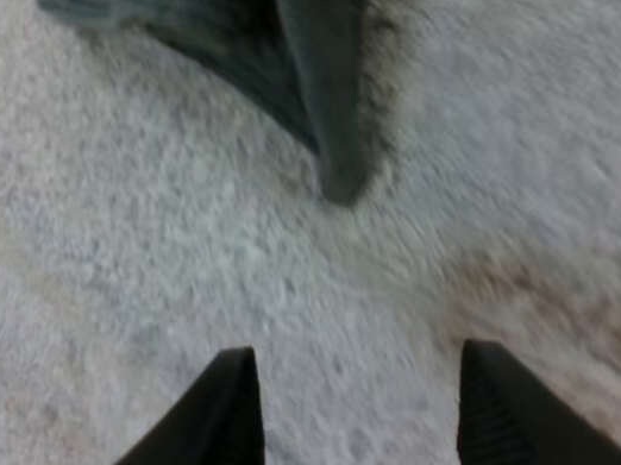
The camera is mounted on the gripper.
**Question:** Who's farther from the camera here, pixel 434,388 or pixel 20,68?
**Answer:** pixel 20,68

**Question:** Distance of pixel 439,175 from the lens? (Unit: centimeters)
**Answer:** 16.3

**Question:** Looking at this photo, what's the depth of pixel 204,276? (Unit: centimeters)
**Answer:** 20.9

**Question:** Could you check if pixel 545,270 is closer to the camera than 20 centimetres?
**Answer:** yes

**Question:** Which is closest to the camera between pixel 7,262 and pixel 507,89?
**Answer:** pixel 507,89

**Question:** Estimate the distance that separates pixel 439,175 and pixel 507,89. (Unit: centimeters)
**Answer:** 2.3

